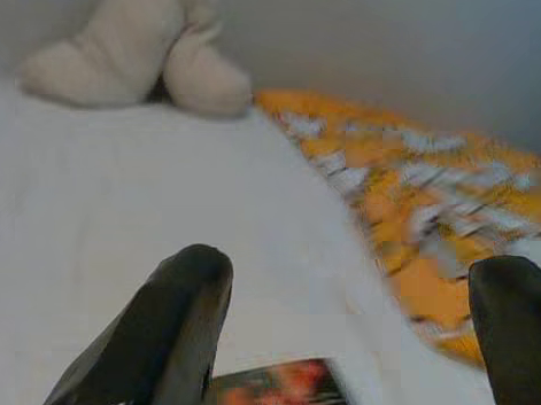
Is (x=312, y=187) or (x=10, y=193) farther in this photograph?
(x=312, y=187)

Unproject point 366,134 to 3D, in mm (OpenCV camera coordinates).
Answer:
(230, -161, 1107)

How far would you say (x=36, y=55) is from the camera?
966 mm

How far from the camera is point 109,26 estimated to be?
98.7cm

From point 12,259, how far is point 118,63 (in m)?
0.614

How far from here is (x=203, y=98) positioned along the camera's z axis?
3.384 feet

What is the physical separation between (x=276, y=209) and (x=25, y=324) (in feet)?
1.197

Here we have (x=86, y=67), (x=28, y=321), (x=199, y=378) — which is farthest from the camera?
(x=86, y=67)

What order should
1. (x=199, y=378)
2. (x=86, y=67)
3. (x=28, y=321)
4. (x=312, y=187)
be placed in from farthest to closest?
1. (x=86, y=67)
2. (x=312, y=187)
3. (x=28, y=321)
4. (x=199, y=378)

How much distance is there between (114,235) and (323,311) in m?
0.254

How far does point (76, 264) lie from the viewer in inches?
19.17

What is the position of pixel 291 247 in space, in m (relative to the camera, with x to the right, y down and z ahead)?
(0.026, 0.057, 0.588)

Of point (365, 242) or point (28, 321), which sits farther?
point (365, 242)

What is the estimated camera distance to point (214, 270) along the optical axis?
9.5 centimetres

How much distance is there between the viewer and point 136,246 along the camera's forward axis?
0.536 m

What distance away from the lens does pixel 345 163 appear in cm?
89.0

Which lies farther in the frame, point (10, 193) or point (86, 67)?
point (86, 67)

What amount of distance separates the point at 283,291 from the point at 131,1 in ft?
2.488

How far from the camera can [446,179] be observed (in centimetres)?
90.1

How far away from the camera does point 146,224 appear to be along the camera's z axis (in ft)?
1.921

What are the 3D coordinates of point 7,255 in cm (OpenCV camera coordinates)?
(-25.9, 5.3, 48.4)

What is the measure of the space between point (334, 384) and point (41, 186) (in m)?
0.461

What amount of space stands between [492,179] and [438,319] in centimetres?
60.1
